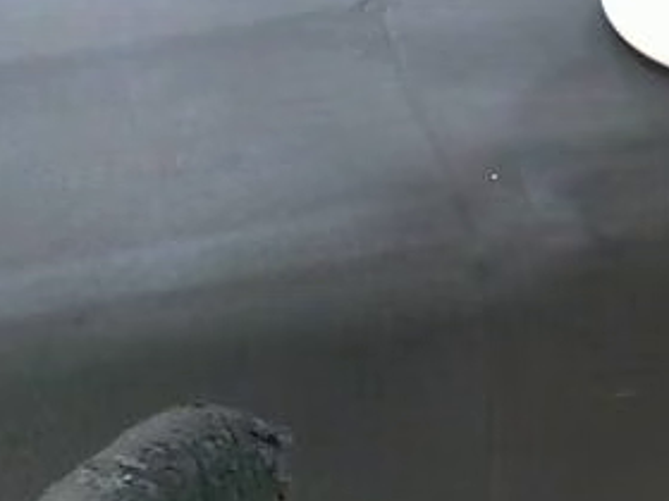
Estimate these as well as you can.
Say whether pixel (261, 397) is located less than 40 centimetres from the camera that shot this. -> yes
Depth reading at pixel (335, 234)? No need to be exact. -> ~22 centimetres
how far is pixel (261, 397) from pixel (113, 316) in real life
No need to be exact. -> ~4 centimetres
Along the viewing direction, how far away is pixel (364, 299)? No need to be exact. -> ~22 centimetres
